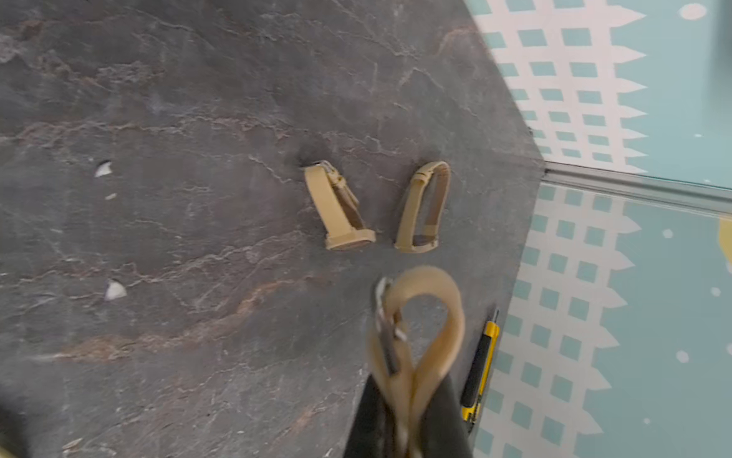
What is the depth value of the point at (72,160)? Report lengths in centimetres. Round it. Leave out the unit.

18

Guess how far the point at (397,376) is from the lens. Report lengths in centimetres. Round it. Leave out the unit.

8

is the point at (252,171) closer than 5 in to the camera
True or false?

False

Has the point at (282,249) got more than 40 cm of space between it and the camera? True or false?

False

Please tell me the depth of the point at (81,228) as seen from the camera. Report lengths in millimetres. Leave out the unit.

188

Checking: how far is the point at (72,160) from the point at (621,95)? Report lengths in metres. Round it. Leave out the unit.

0.54

